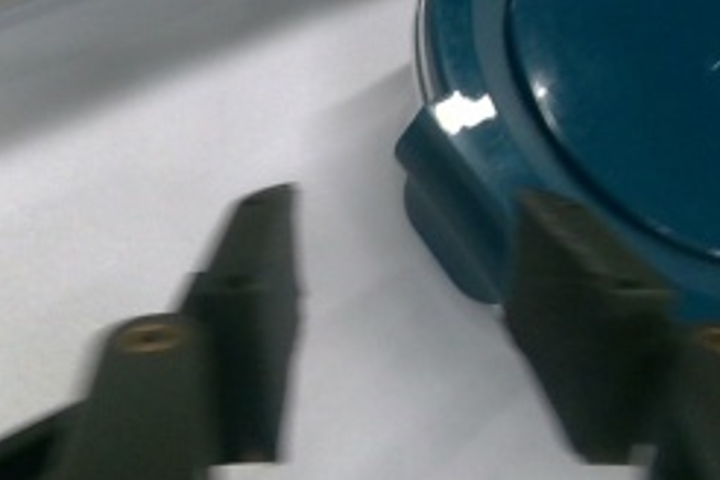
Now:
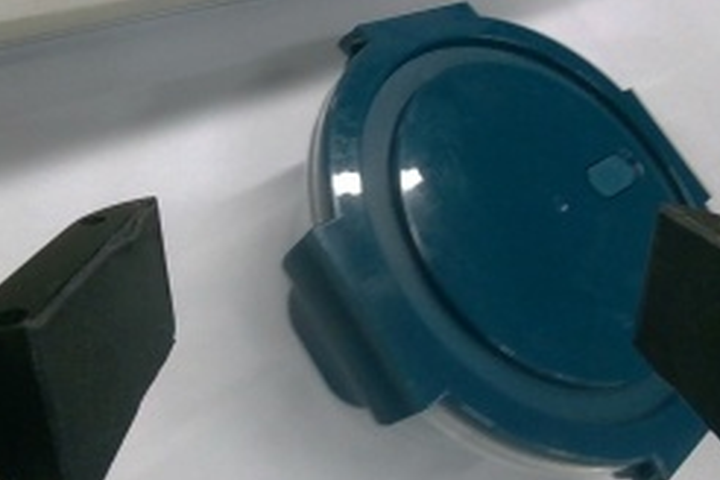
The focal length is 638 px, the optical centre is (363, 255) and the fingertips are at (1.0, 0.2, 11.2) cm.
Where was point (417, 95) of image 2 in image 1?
out of view
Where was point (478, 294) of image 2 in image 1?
[622, 170]
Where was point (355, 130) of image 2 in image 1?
[463, 3]
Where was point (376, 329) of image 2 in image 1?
[505, 213]
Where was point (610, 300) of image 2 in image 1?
out of view
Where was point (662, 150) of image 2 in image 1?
out of view
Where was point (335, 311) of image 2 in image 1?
[458, 199]
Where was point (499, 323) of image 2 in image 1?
[649, 200]
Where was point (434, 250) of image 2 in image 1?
[568, 127]
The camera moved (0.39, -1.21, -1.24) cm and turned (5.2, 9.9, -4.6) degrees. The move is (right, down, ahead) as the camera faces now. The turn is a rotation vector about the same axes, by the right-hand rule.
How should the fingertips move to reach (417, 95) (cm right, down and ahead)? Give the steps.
In image 1: out of view, so can't triangulate
Estimated depth ≈ 18.3 cm
Right of the camera = (x − centre x) × depth / focal length = (417 − 363) × 18.3 / 638 = 1.5 cm
Down from the camera = (y − centre y) × depth / focal length = (95 − 255) × 18.3 / 638 = -4.6 cm
Offset = (right, down, depth) − fingertips = (1.5, -4.6, 18.3) − (1.0, 0.2, 11.2) = (0.5, -4.8, 7.1) cm
Would the fingertips close on that exact spot? no
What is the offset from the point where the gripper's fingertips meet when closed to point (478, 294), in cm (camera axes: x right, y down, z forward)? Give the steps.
In image 1: (622, 170)
Lens distortion: small
Without the rotation = (622, 170) rotated by (-5.2, -9.9, 4.6) degrees = (503, 247)
Shift in y = 247 − 294 = -47 px
Pixels from centre = 247 − 255 = -8 px
Depth = (focal length × move down − pixels from centre × move ahead) / shift = (638 × (-1.21) − (-8) × (-1.24)) / (-47) = (-771.98 − 9.92) / (-47) = -781.9 / (-47) = 16.6 cm
Right of the camera = (x − centre x) × depth / focal length = (478 − 363) × 16.6 / 638 = 3.0 cm
Down from the camera = (y − centre y) × depth / focal length = (294 − 255) × 16.6 / 638 = 1.0 cm
Offset = (right, down, depth) − fingertips = (3.0, 1.0, 16.6) − (1.0, 0.2, 11.2) = (2.0, 0.8, 5.4) cm
Would the fingertips close on that exact spot? no
